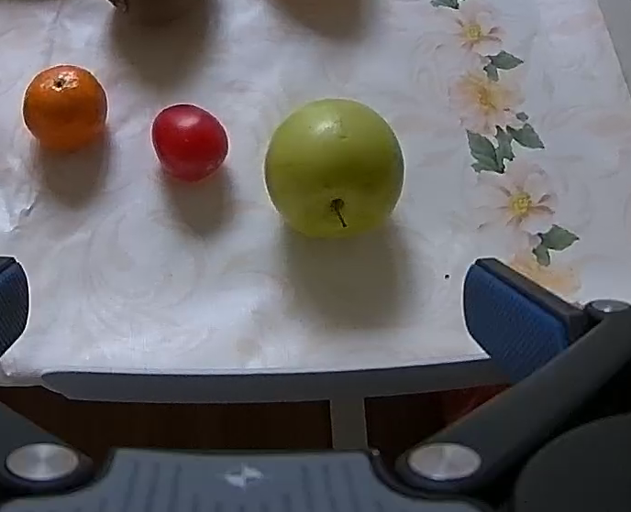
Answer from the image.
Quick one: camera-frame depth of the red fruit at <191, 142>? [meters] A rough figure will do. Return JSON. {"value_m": 0.26}
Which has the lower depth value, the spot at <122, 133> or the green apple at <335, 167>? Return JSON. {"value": "green apple at <335, 167>"}
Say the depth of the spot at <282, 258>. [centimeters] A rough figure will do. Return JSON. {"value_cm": 27}
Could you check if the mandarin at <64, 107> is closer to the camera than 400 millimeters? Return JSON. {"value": true}
